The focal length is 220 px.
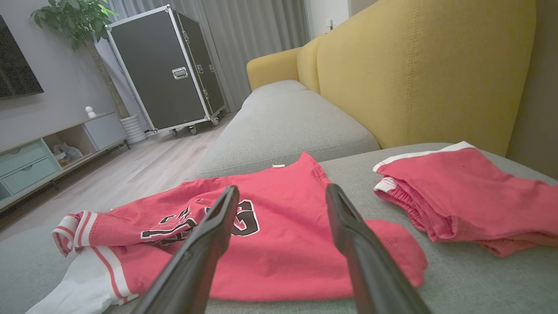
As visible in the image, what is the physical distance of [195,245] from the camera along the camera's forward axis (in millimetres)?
73

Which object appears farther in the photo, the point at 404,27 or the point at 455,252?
the point at 404,27

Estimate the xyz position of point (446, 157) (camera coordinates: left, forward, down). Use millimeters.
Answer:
(-210, 264, -21)

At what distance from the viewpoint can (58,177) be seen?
2153 mm

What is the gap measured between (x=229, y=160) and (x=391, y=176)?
46.5cm

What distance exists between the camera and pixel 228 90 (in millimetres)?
3474

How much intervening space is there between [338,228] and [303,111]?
84.3 centimetres

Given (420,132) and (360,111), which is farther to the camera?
(360,111)

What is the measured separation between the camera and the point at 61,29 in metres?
2.33

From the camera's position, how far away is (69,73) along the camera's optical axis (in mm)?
2436

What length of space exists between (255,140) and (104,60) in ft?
11.81

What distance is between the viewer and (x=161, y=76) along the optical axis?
2328 mm

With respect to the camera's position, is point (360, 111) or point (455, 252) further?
point (360, 111)

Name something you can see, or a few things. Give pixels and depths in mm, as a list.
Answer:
- jersey (270, 244): 215 mm
- low cabinet (39, 153): 1695 mm
- black flight case (165, 69): 2299 mm

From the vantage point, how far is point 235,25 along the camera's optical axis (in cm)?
309.3

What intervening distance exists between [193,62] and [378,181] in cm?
266.0

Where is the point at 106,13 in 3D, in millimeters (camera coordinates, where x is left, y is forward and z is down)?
(2120, 2503, -1978)

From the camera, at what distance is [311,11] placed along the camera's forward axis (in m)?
2.62
